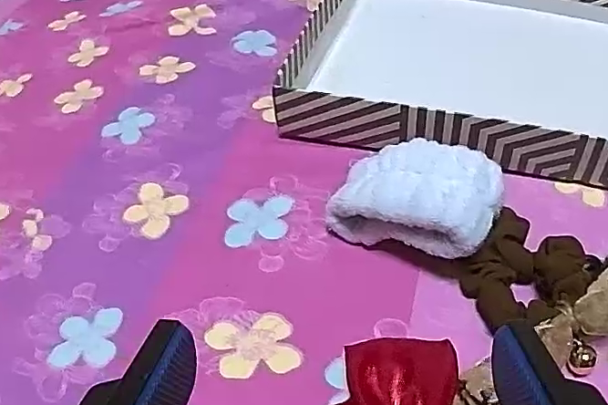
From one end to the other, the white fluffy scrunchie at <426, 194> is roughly 7 cm.
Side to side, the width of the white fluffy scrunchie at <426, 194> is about 5 cm.
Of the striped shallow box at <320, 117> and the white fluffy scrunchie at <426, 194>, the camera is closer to the white fluffy scrunchie.
